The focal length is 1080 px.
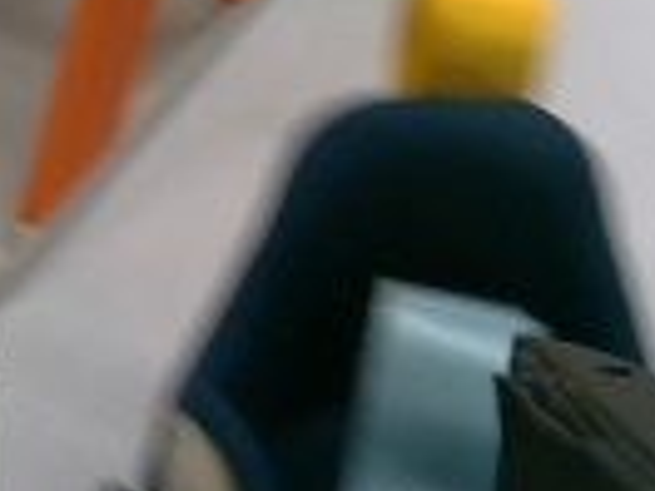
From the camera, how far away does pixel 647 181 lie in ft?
1.04

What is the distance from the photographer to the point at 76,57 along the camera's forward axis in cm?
25.8

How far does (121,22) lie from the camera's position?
0.27 m

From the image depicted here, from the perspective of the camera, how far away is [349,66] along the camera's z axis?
340 mm

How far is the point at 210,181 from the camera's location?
30.3 centimetres

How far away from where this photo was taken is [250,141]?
0.32 meters

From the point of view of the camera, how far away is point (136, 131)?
0.31 meters

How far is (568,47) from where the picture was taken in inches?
13.94

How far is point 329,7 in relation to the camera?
35.9 centimetres
